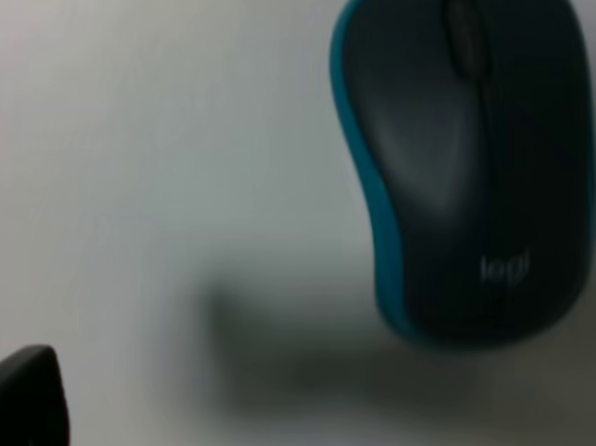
Depth of point (67, 184) from the viewer? Use a full sentence.
From the viewpoint of this photo, point (67, 184) is 18.2 cm away.
How far away does point (582, 65) sit from the point where this was shot? Tell me briefly.
The distance between the lens and point (582, 65) is 15.0 cm.
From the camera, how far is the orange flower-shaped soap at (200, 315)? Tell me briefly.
I don't see an orange flower-shaped soap.
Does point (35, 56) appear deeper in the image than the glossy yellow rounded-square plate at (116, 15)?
I don't see any glossy yellow rounded-square plate in this image.
Depth-wise, the mouse at (469, 146) or point (246, 71): which comes first? Use a full sentence.
Comparing how far the mouse at (469, 146) and point (246, 71) are from the camera, the nearer is the mouse at (469, 146).
